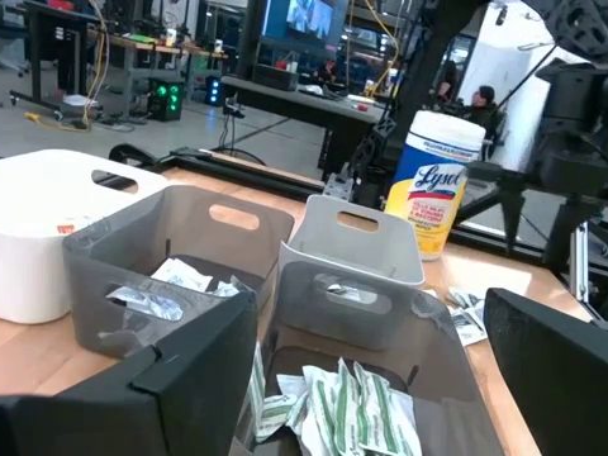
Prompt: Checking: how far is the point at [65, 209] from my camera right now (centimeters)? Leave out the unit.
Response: 47.3

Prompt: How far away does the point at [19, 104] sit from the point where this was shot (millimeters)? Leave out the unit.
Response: 3783

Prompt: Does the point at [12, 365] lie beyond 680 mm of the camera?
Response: nope

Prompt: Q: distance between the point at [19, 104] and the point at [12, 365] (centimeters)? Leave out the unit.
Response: 435.1

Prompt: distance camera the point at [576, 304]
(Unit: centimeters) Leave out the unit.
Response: 61.1

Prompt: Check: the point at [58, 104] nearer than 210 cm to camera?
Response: nope

